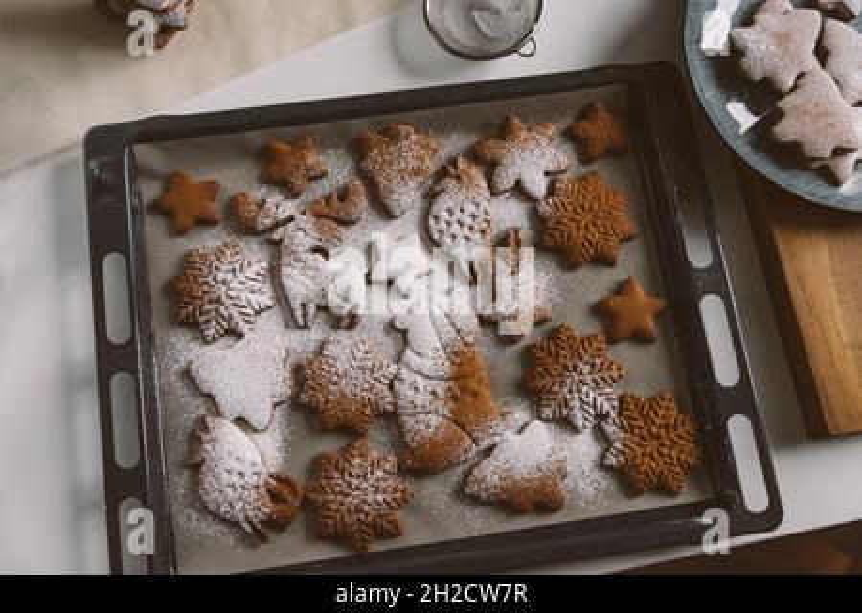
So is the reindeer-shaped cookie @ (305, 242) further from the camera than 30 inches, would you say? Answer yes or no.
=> yes
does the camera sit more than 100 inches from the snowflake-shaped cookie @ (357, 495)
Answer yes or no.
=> no
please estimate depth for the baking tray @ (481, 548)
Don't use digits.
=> forty-two inches
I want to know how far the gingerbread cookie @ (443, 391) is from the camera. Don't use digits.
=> forty-three inches
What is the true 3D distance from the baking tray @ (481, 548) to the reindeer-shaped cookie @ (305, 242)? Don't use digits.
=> ten inches
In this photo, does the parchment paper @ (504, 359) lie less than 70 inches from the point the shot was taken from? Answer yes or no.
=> yes
